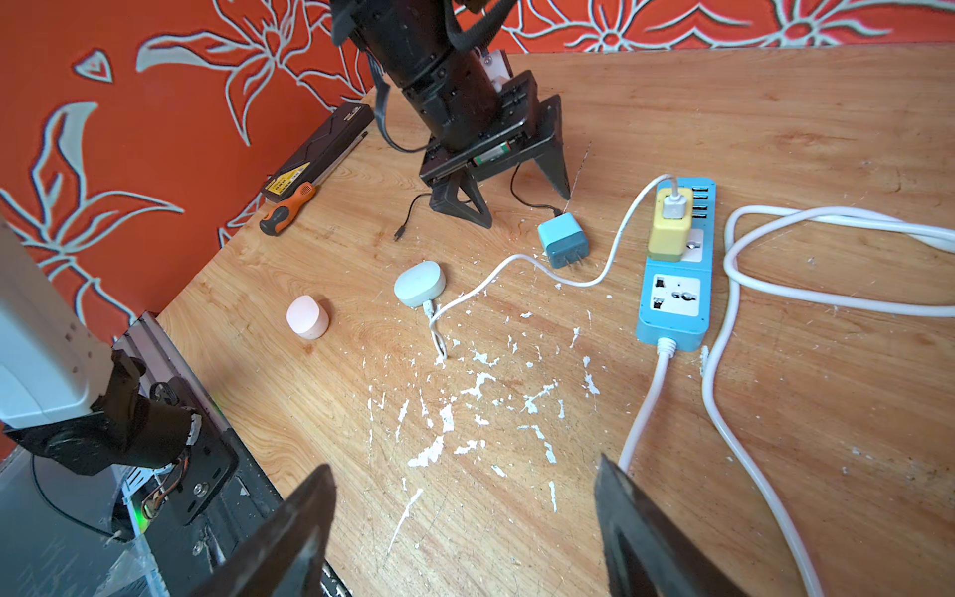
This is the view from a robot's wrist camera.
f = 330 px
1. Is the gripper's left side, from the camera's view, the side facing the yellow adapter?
No.
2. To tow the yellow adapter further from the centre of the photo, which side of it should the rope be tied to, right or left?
Right.
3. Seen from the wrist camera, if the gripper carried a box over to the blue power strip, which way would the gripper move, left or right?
Right.
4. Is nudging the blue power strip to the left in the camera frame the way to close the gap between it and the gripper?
Yes.
